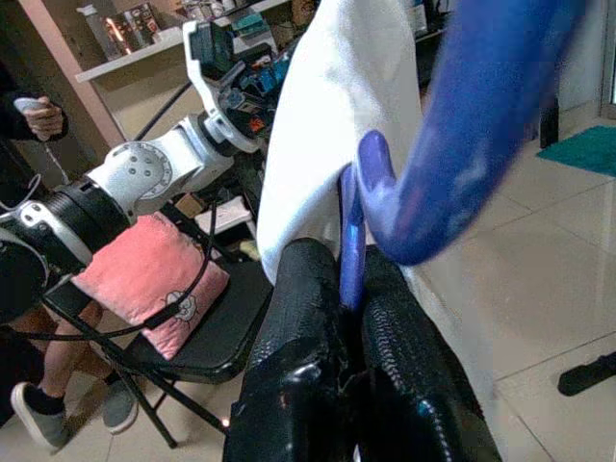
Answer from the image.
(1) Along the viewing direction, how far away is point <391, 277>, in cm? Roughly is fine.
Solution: 7 centimeters
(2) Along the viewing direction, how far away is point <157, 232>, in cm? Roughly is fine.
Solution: 93 centimeters
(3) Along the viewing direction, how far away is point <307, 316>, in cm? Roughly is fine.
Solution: 6 centimeters
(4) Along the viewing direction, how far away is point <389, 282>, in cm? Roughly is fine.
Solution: 7 centimeters
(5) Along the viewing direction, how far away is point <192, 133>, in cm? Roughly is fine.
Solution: 34 centimeters
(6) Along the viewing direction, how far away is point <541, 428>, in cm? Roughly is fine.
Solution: 82 centimeters
